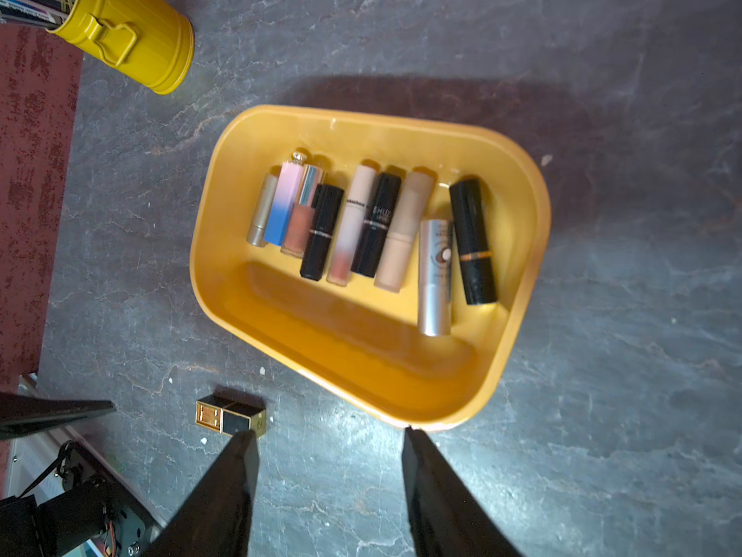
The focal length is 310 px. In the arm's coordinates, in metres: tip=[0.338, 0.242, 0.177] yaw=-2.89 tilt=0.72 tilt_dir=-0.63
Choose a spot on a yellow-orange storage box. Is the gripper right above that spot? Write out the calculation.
Yellow-orange storage box: pixel (528, 269)
Spot straight below the gripper: (432, 359)
Error right in the picture ≈ 0.059 m
Error up in the picture ≈ 0.057 m
Picture right, in the arm's axes = (cos(yaw), sin(yaw)) = (cos(-2.89), sin(-2.89)) = (-0.969, -0.249)
Picture up, in the arm's axes = (-sin(yaw), cos(yaw)) = (0.249, -0.969)
Move = error right × picture right + error up × picture up = 0.059 × (-0.969, -0.249) + 0.057 × (0.249, -0.969) = (-0.043, -0.070) m
Goal = tip + move = (0.338, 0.242) + (-0.043, -0.070) = (0.295, 0.172) m
Distance to move = √((-0.043)² + (-0.070)²) = 0.082 m
Lined up (within 0.02 m)? 0.082 ≥ 0.02, so no
